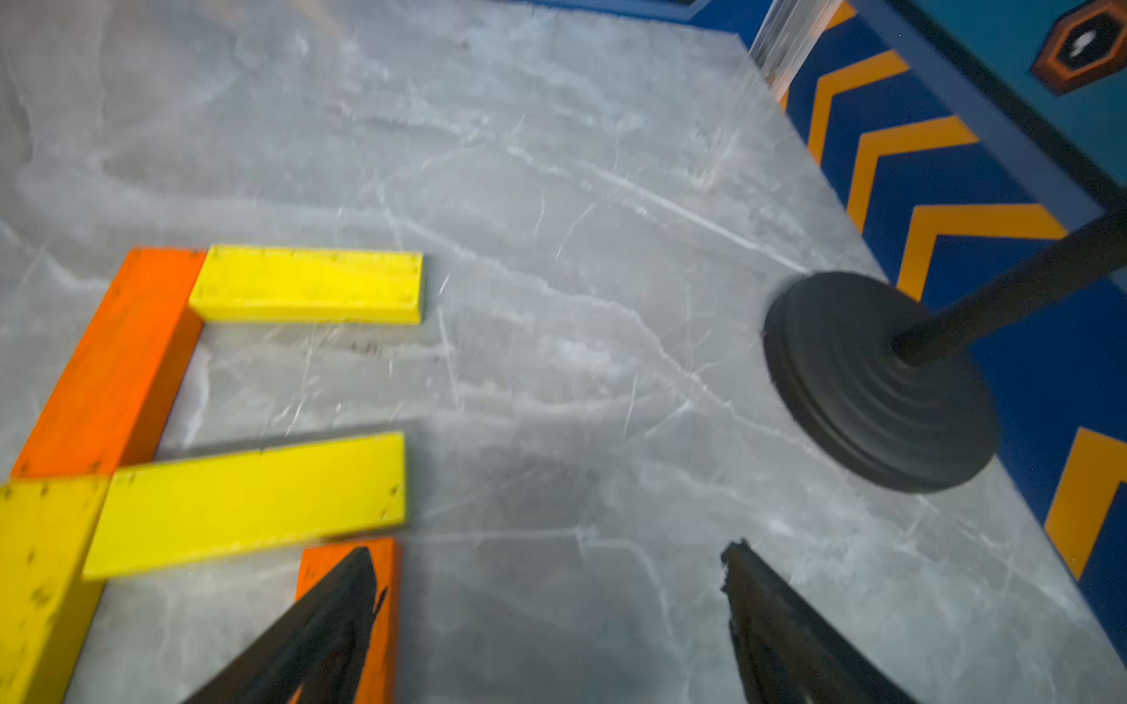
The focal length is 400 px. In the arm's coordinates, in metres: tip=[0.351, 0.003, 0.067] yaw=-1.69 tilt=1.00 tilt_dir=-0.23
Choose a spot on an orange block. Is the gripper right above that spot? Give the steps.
Orange block: at (100, 426)
Where the gripper would land: (528, 576)
Offset right in the picture ≈ -0.149 m
Offset up in the picture ≈ 0.040 m
Picture right, in the arm's axes = (cos(yaw), sin(yaw)) = (cos(-1.69), sin(-1.69)) = (-0.119, -0.993)
Picture up, in the arm's axes = (-sin(yaw), cos(yaw)) = (0.993, -0.119)
Move = offset right × picture right + offset up × picture up = -0.149 × (-0.119, -0.993) + 0.040 × (0.993, -0.119) = (0.057, 0.143) m
Target = tip + move = (0.351, 0.003) + (0.057, 0.143) = (0.408, 0.146) m
Distance to move = √(0.057² + 0.143²) = 0.154 m
Lined up (within 0.02 m)? 0.154 ≥ 0.02, so no
